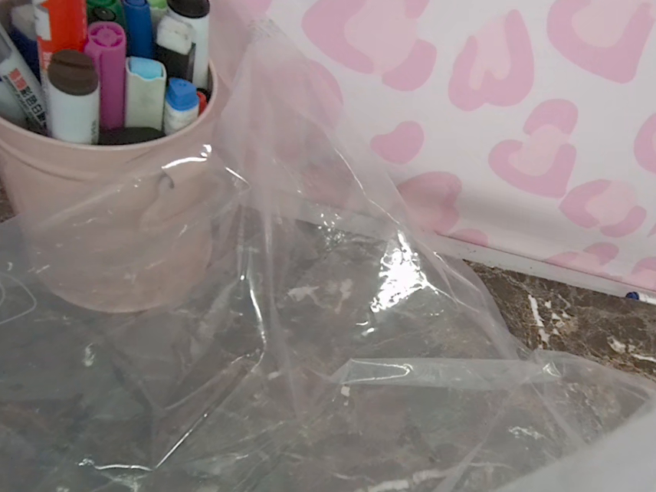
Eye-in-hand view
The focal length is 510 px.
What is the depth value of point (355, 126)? I'd say 362 millimetres.
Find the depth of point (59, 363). 293 millimetres.
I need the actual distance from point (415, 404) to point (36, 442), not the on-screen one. About 192 millimetres.
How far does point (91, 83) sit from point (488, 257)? ~298 millimetres
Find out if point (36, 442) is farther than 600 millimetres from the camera no
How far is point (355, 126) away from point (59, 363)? Just about 214 millimetres.
